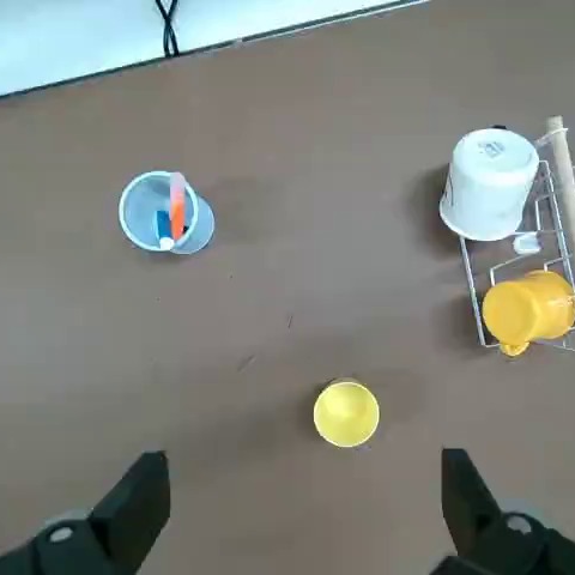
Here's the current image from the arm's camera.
[request] how far ahead of the gripper tips is the orange mug near [530, 308] along its axis
Measure in mm. Tell me briefly.
[reply] The orange mug near [530, 308]: 305 mm.
[request] how far forward must the claw go to be level with the yellow cup
Measure in mm. Tell me briefly.
[reply] About 410 mm.
[request] Which one is the hand closer to, the white mug near [489, 183] or the pink stick? Tell me briefly.
[reply] It's the white mug.
[request] what in-plane offset gets the end effector aligned with the orange mug near [530, 308] in the wrist cam view
Measure in mm. Tell me briefly.
[reply] 201 mm right and 1 mm up, roughly.
[request] Before grasping the yellow cup, does the gripper need to go left?
[reply] no
